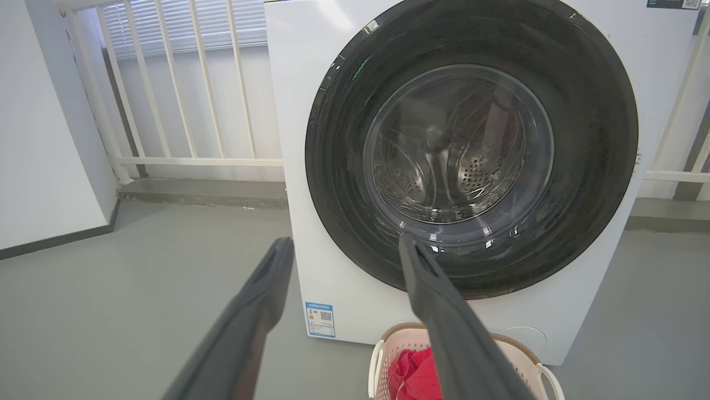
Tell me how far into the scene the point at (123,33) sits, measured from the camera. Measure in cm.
116.2 cm
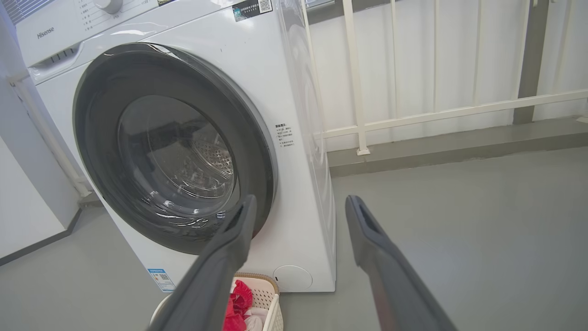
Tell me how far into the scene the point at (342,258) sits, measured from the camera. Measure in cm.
68.3 cm
